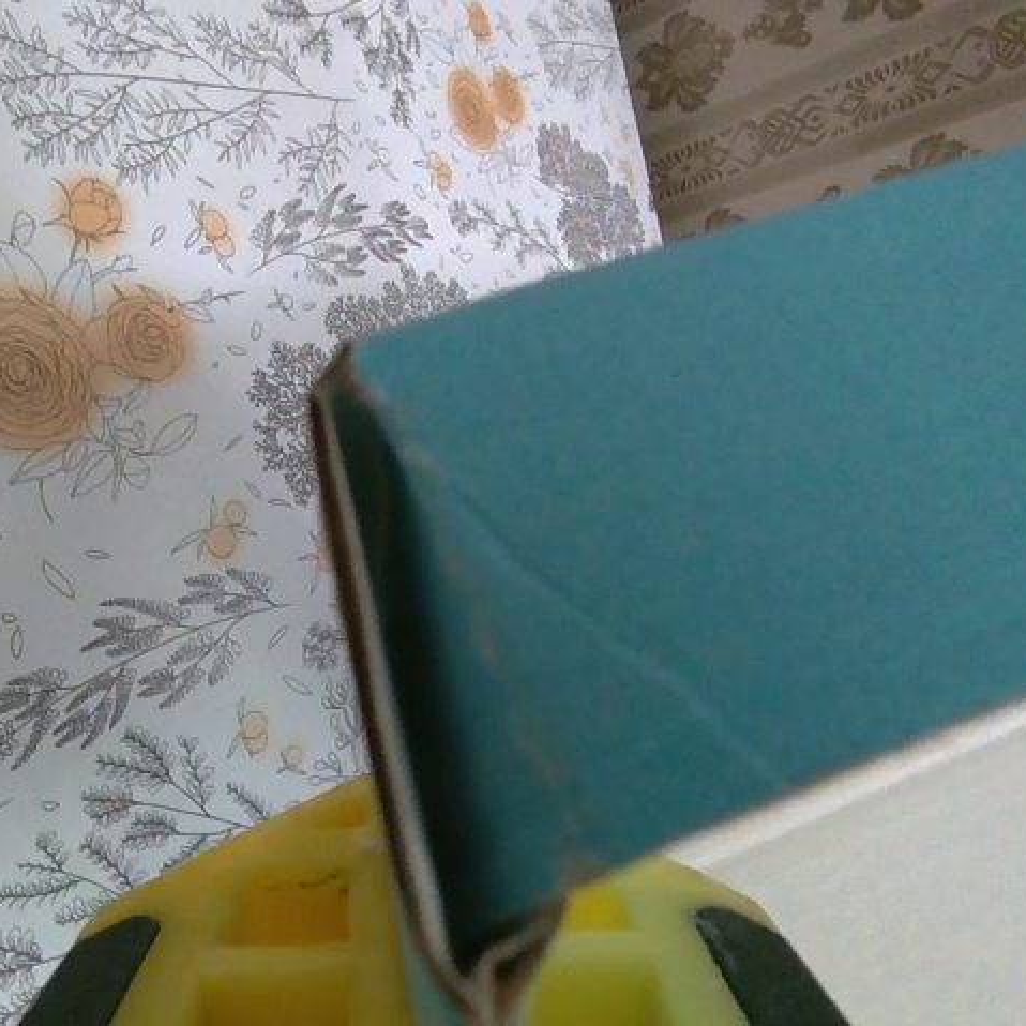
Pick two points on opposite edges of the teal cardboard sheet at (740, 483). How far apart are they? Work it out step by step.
True size ≈ 3.7 cm
Opposite edges: (671, 246), (826, 777)
Size in pixels = √((826 − 671)² + (777 − 246)²) = 553 px
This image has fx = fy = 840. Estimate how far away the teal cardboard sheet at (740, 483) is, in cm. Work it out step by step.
Depth = focal length × true size / size in pixels = 840 × 3.7 / 553 = 5.6 cm
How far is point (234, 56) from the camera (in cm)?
29.7
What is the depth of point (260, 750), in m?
0.271
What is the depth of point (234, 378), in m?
0.280
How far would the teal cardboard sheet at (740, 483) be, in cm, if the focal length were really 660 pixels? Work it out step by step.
Depth = focal length × true size / size in pixels = 660 × 3.7 / 553 = 4.4 cm
